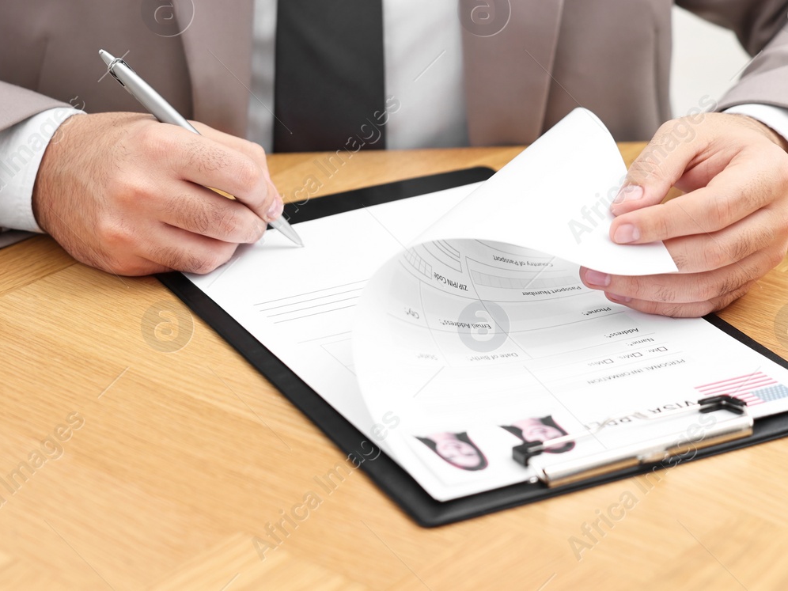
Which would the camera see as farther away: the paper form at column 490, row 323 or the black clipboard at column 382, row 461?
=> The paper form
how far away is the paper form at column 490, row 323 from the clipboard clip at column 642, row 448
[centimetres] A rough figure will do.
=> 11 centimeters
